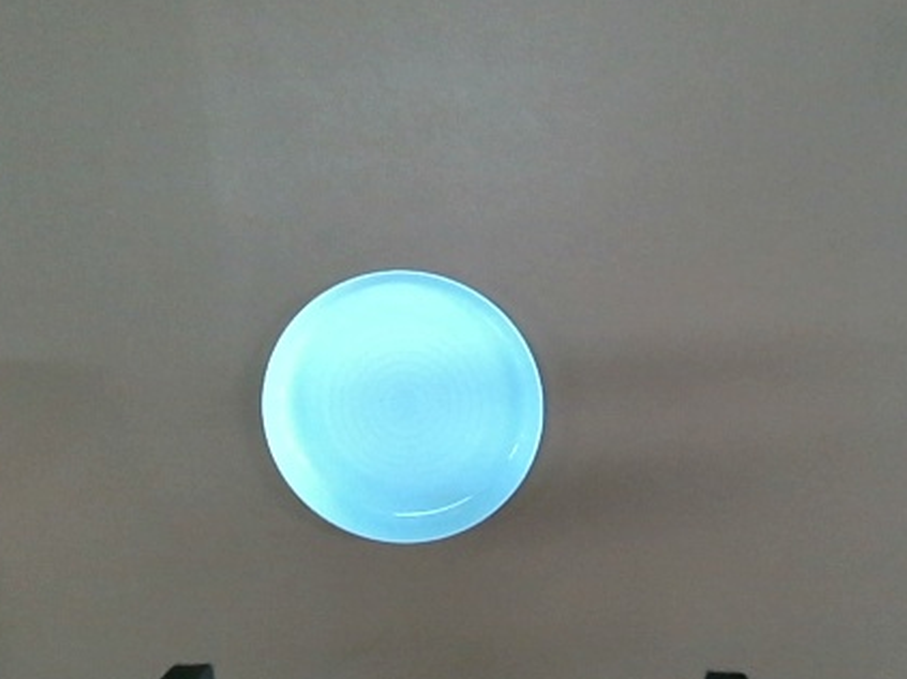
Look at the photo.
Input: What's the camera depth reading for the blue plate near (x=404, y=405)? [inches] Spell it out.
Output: twenty-two inches
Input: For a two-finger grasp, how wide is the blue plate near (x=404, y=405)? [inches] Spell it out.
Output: seven inches
